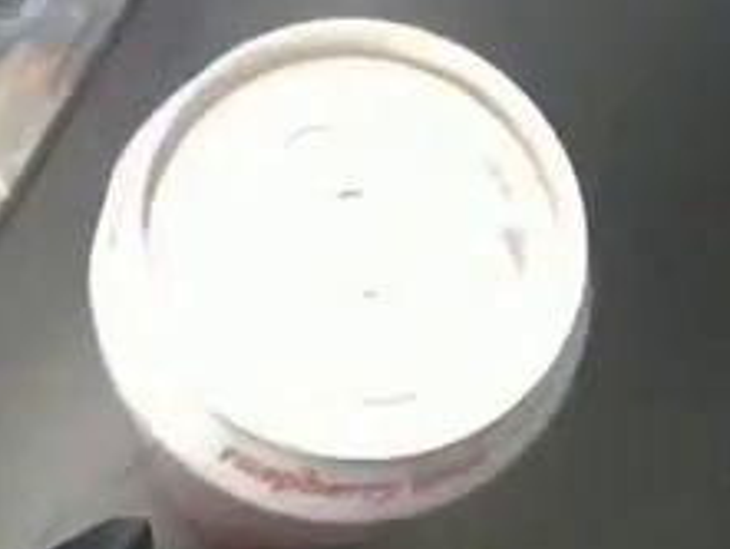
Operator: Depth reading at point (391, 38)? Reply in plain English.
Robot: Estimated at 13.8 centimeters.
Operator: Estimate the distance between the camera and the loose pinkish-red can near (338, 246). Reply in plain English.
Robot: The loose pinkish-red can near (338, 246) sits about 12.8 centimeters away.
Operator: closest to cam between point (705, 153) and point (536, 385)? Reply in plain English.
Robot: Point (536, 385) is closer to the camera.
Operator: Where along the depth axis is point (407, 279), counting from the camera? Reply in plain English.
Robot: It's 12.8 centimeters away.
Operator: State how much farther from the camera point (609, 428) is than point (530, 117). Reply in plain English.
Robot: Something like 11.2 centimeters.
